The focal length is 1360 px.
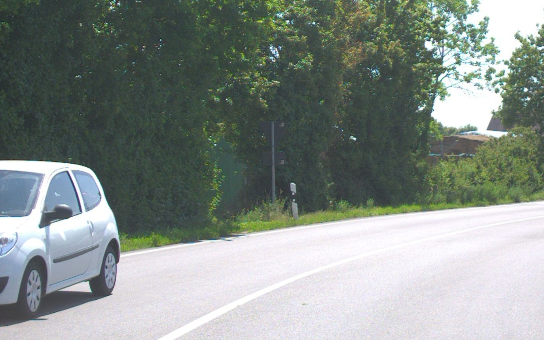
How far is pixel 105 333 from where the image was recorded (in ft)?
39.5

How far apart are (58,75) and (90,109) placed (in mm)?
1682

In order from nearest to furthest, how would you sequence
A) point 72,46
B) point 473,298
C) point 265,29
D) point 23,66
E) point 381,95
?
point 473,298 < point 23,66 < point 72,46 < point 265,29 < point 381,95

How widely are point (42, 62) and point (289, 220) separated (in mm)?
9478

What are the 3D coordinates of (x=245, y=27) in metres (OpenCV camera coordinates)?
(-0.60, -3.24, 31.02)

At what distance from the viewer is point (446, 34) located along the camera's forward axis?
148 feet

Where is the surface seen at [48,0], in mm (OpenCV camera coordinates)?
(-3500, -2634, 21328)

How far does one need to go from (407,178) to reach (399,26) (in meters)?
5.07

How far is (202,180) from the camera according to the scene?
30.6 meters

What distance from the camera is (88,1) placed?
24589 mm

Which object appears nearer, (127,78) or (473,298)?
(473,298)

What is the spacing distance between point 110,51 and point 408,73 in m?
19.1

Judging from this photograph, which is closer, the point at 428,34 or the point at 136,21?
the point at 136,21

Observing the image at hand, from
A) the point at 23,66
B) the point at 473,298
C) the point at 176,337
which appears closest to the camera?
the point at 176,337

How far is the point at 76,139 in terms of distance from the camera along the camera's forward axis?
2536cm

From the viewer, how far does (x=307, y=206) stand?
107 feet

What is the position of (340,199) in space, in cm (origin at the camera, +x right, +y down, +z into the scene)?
(199, 84, 3961)

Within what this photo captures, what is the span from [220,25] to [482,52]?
21582 millimetres

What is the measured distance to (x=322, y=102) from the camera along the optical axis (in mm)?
38757

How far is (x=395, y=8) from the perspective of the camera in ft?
142

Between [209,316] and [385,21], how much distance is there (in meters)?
30.7

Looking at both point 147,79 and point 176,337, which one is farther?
point 147,79

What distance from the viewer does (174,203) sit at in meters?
28.8
